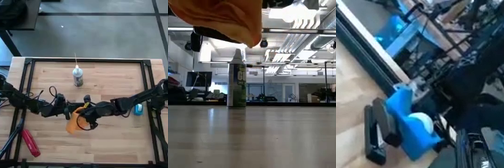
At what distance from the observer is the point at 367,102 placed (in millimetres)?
557

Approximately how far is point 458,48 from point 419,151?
174.3 centimetres

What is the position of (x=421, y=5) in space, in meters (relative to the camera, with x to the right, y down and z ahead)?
(0.015, -0.580, 2.286)

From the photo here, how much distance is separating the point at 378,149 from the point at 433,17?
199.6 centimetres

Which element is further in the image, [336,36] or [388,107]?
[336,36]

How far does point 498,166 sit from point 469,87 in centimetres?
50.4

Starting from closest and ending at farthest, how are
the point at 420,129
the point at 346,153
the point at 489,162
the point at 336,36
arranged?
the point at 489,162
the point at 346,153
the point at 420,129
the point at 336,36

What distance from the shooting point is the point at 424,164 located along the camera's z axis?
54.2 cm

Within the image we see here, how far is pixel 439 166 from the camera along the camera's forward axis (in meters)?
0.087

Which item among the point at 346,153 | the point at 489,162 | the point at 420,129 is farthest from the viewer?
the point at 420,129

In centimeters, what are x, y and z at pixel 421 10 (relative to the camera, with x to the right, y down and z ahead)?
(1.5, -53.9, 225.4)

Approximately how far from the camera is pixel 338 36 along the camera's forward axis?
2.170 feet

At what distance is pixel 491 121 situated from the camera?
2.454 metres

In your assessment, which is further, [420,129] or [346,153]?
[420,129]

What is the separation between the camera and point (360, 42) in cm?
69.9

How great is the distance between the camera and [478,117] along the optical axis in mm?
2490

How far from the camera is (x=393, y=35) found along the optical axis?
250.0cm

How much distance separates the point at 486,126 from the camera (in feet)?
8.213

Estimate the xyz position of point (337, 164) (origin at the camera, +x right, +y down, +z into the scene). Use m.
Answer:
(-0.105, 0.104, 0.378)

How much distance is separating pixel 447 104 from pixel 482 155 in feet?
1.724

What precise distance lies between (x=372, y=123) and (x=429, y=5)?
83.44 inches

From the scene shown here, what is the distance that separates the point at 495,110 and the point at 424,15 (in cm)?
96.0
